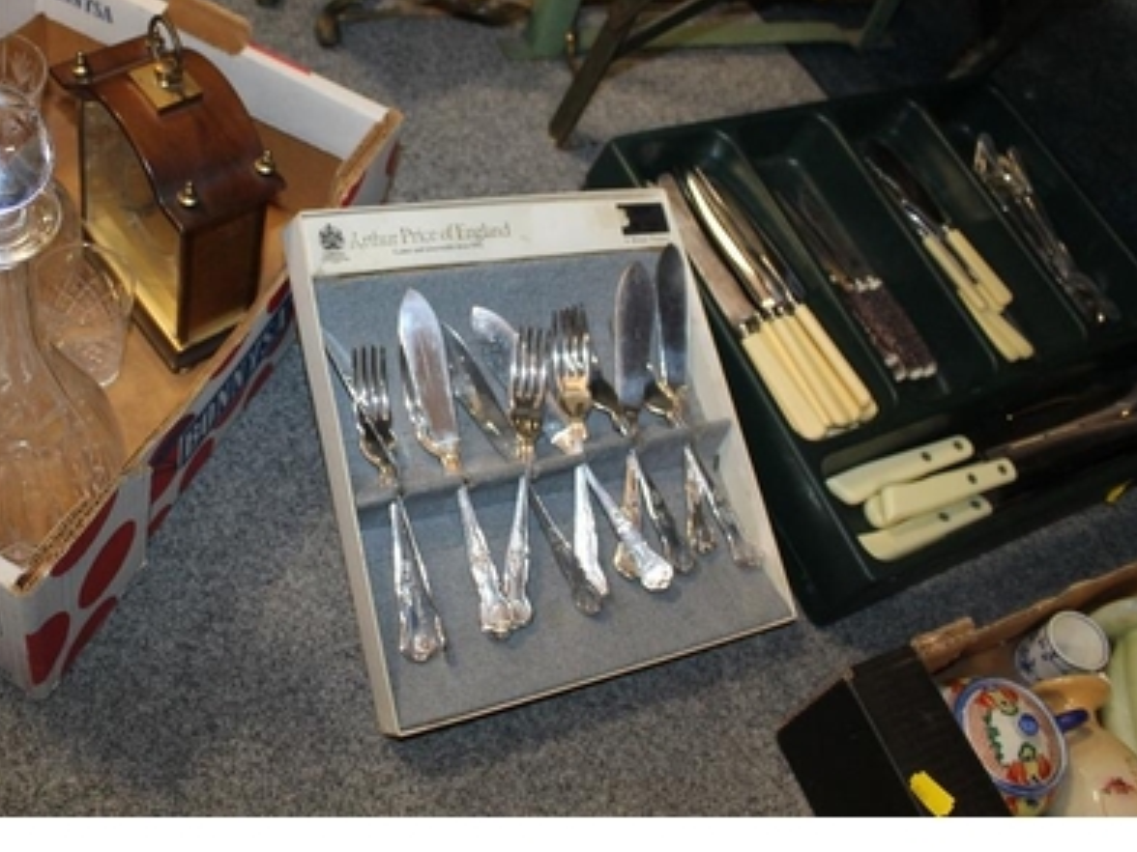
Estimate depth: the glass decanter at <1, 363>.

96.7 centimeters

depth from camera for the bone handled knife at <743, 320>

116.6 centimeters

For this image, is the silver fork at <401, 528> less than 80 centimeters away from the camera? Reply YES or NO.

NO

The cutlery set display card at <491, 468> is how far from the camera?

105.4 centimeters

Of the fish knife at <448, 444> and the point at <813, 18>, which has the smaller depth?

The fish knife at <448, 444>

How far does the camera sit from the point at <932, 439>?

116.0 centimeters

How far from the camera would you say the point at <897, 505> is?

110.0 centimeters

